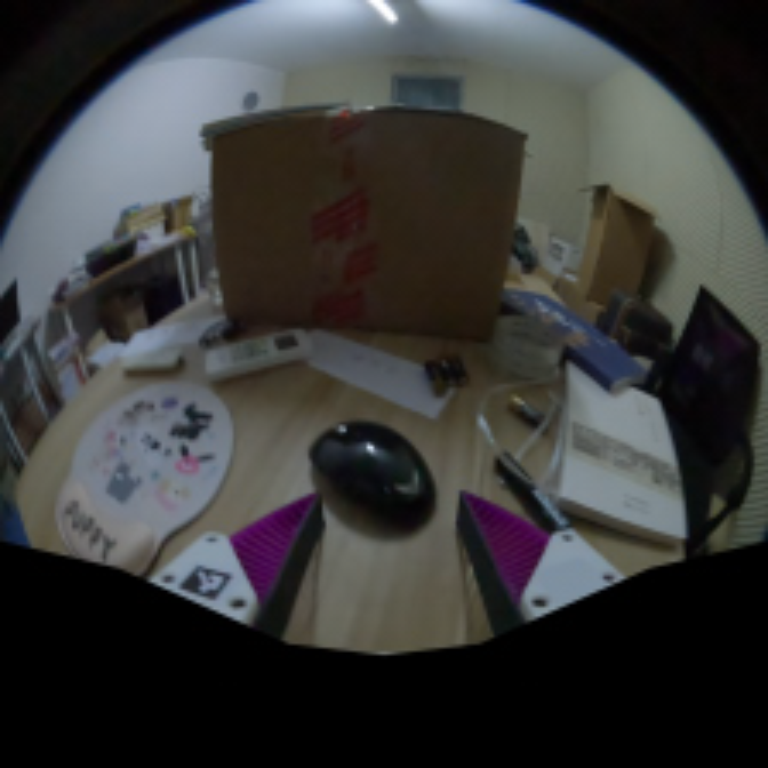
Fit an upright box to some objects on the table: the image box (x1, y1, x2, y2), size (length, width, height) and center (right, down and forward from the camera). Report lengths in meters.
1. black computer mouse: [309, 422, 435, 525], [0.095, 0.054, 0.034], [-0.008, 0.064, 0.212] m

